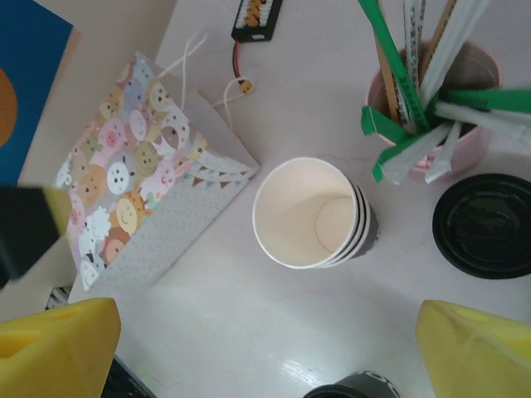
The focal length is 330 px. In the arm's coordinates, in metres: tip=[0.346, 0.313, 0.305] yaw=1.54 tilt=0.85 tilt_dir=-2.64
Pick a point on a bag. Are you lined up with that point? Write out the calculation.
Bag: at (149, 178)
Spot straight below the gripper: (405, 289)
Gap right in the image ≈ -0.264 m
Gap up in the image ≈ 0.125 m
Image right, in the arm's axes = (cos(yaw), sin(yaw)) = (cos(1.54), sin(1.54)) = (0.031, 1.000)
Image up, in the arm's axes = (-sin(yaw), cos(yaw)) = (-1.000, 0.031)
Move = gap right × image right + gap up × image up = -0.264 × (0.031, 1.000) + 0.125 × (-1.000, 0.031) = (-0.133, -0.260) m
Goal = tip + move = (0.346, 0.313) + (-0.133, -0.260) = (0.213, 0.053) m
Distance to move = √((-0.133)² + (-0.260)²) = 0.292 m
Lined up (within 0.02 m)? 0.292 ≥ 0.02, so no
